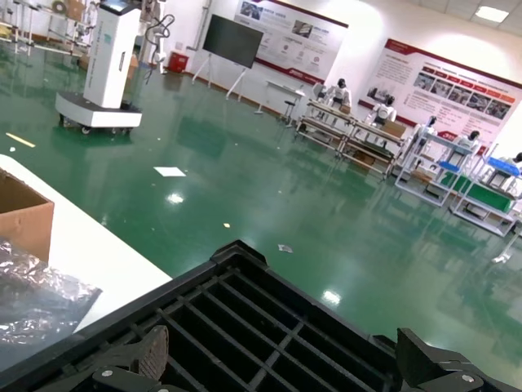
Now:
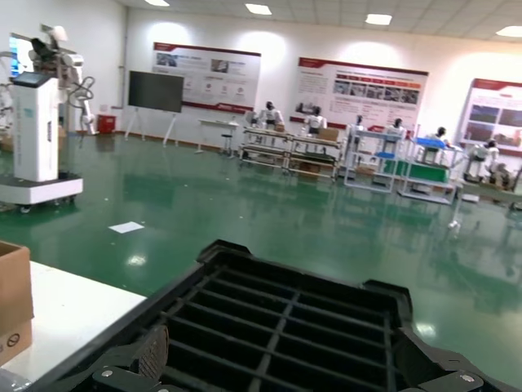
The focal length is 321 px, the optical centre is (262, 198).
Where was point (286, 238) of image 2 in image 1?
[318, 224]
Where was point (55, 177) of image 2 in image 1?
[118, 107]
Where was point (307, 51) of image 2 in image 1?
[399, 33]
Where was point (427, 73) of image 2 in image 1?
out of view
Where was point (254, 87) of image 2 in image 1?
[331, 60]
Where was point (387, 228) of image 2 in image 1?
[424, 241]
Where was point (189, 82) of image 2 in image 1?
[267, 39]
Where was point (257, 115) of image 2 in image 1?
[326, 90]
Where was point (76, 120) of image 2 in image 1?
[150, 54]
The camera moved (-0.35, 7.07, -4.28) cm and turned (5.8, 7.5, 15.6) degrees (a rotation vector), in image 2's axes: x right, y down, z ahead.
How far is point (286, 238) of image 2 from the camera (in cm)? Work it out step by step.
Same point in image 1: (318, 224)
Lens distortion: small
Corrected for the turn = (318, 224) rotated by (-5.8, -7.5, -15.6) degrees = (286, 246)
Shift in y = 246 − 238 = 8 px, too small to triangulate
Depth ≈ 308.5 cm
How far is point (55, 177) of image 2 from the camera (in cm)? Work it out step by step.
Same point in image 1: (118, 107)
Lens distortion: small
Corrected for the turn = (118, 107) rotated by (-5.8, -7.5, -15.6) degrees = (51, 185)
Shift in y = 185 − 177 = 8 px, too small to triangulate
Depth ≈ 297.0 cm
